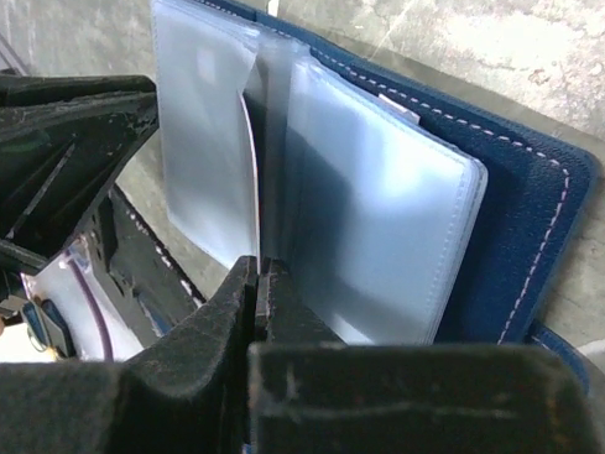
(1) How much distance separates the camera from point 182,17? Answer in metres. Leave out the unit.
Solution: 0.169
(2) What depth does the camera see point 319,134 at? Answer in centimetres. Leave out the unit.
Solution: 13.9
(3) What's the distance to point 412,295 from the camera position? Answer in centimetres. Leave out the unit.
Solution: 12.7
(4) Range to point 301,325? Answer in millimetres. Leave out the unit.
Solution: 95
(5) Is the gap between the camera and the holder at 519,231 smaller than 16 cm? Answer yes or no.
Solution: Yes
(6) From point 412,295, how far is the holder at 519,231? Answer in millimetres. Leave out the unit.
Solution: 30
